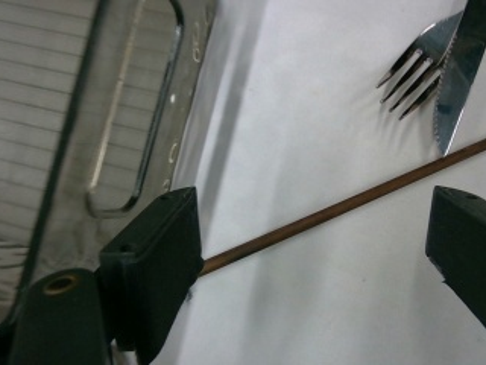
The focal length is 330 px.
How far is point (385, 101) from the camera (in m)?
0.159
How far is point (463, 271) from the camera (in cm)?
8.1
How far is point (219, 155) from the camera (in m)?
0.164
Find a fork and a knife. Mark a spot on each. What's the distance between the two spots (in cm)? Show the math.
Fork: pixel (429, 47), depth ≈ 15.7 cm
Knife: pixel (468, 44), depth ≈ 14.9 cm
Difference across the image ≈ 1.5 cm
Depth difference = 15.7 − 14.9 = 0.8 cm
Distance = √(difference across the image² + depth difference²) = √(1.5² + 0.8²) = 1.7 cm
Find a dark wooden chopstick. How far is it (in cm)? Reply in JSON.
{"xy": [284, 231], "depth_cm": 15.7}
